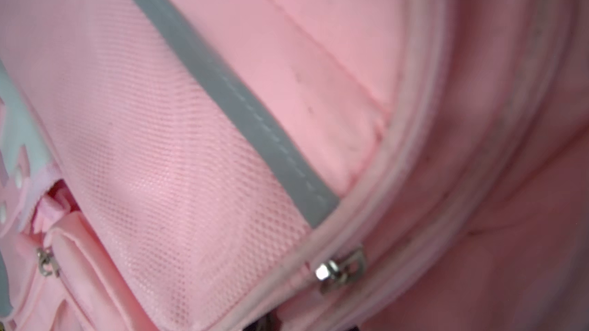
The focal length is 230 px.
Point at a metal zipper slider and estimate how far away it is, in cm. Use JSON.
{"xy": [46, 256], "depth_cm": 13.4}
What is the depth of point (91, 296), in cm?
11.8
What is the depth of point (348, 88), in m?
0.054
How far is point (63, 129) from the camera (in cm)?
10.8
